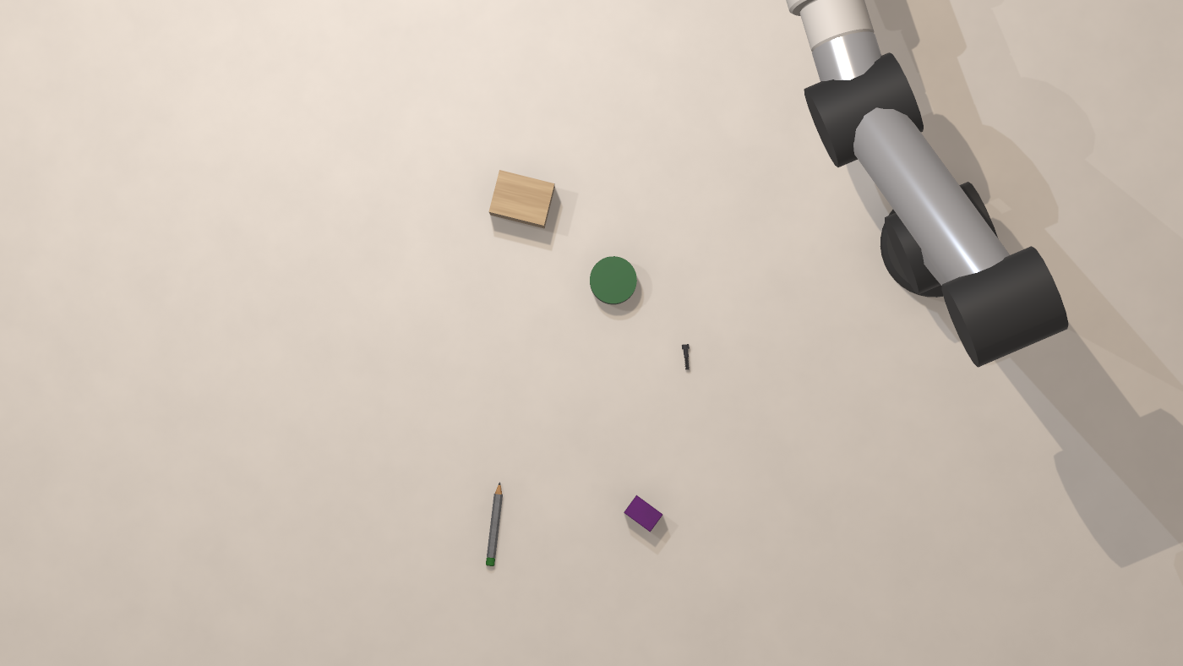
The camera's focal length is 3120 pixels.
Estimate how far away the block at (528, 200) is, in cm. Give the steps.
Physical size ≈ 5.9 cm
Endpoints: (493, 192), (549, 206)
Size in pixels = √((549 - 493)² + (206 - 192)²) = 58 px
Depth = focal length × physical size / size in pixels = 3120 × 5.9 / 58 = 317.4 cm
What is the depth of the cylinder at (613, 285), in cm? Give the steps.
Physical size ≈ 4.9 cm
Endpoints: (613, 256), (613, 303)
Size in pixels = 303 - 256 = 47 px
Depth = focal length × physical size / size in pixels = 3120 × 4.9 / 47 = 325.3 cm
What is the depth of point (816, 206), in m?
3.24
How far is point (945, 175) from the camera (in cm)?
299.4
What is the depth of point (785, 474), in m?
3.23
